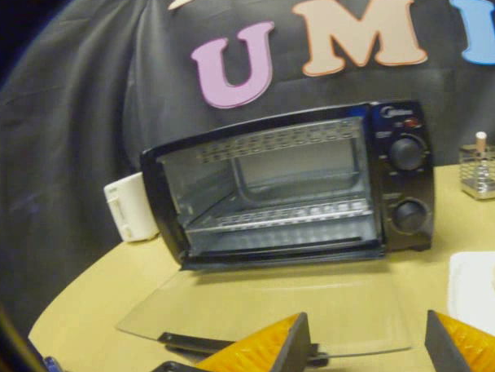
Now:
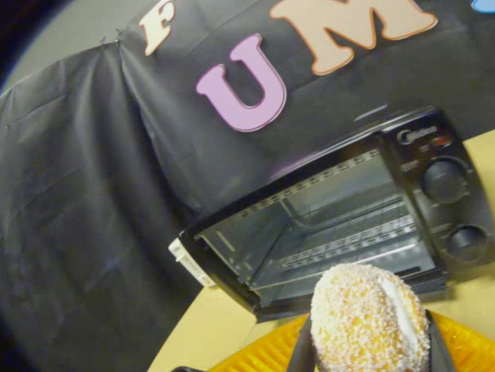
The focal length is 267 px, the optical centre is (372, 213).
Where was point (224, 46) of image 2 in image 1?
[238, 23]
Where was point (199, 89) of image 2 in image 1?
[194, 54]
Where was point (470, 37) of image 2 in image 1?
[448, 80]
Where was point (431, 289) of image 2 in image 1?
[367, 258]
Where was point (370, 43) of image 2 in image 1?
[362, 61]
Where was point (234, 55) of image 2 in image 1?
[242, 33]
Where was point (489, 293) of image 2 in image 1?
[421, 273]
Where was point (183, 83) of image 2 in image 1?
[183, 44]
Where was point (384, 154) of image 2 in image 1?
[366, 121]
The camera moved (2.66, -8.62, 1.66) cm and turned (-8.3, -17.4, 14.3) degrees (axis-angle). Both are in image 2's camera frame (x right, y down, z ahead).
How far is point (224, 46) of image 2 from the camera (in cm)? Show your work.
Same point in image 1: (238, 23)
Lens distortion: too large to triangulate
Depth by eye ≈ 56.4 cm
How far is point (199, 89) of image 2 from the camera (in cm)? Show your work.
Same point in image 1: (194, 54)
Lens distortion: too large to triangulate
Depth by eye ≈ 65.3 cm
